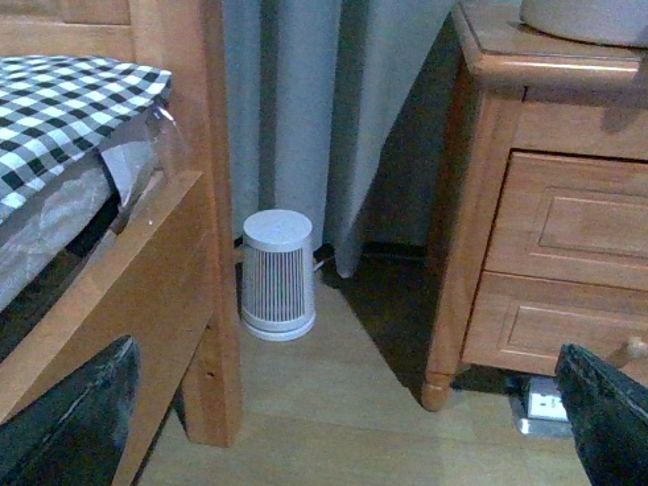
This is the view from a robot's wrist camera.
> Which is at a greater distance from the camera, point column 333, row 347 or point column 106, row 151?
Point column 333, row 347 is more distant.
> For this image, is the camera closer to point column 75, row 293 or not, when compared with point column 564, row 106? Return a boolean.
True
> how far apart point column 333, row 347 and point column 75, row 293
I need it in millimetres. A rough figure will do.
Around 630 mm, point to point.
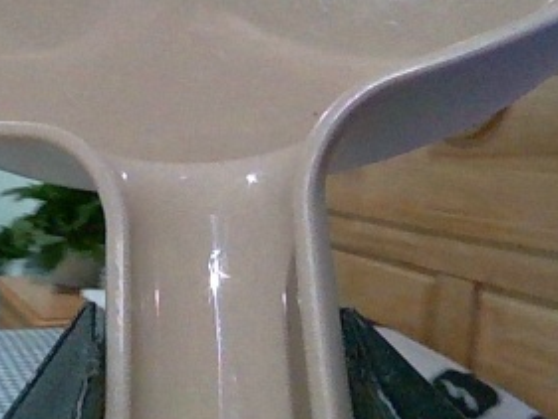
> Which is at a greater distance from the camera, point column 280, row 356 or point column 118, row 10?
Point column 118, row 10 is more distant.
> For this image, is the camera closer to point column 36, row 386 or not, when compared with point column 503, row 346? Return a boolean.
True
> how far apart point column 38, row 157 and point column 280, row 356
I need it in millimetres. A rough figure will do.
Around 43 mm, point to point.
